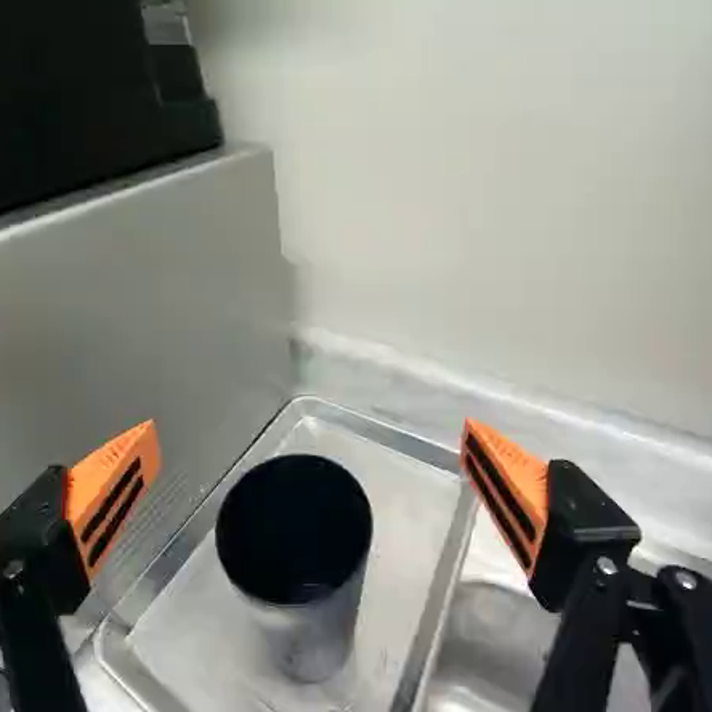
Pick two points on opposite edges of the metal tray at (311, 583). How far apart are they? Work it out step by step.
Physical span: about 23.7 cm
Opposite edges: (178, 533), (438, 631)
Apparent span = sqrt((438 - 178)^2 + (631 - 533)^2) = 278 px
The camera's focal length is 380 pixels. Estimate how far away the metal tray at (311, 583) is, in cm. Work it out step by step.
Distance from the camera = focal length * physical span / apparent span = 380 * 23.7 / 278 = 32.4 cm
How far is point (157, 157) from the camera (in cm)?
27.3
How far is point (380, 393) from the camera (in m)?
0.468
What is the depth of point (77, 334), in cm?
22.2
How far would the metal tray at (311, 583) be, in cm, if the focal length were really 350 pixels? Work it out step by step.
Distance from the camera = focal length * physical span / apparent span = 350 * 23.7 / 278 = 29.8 cm
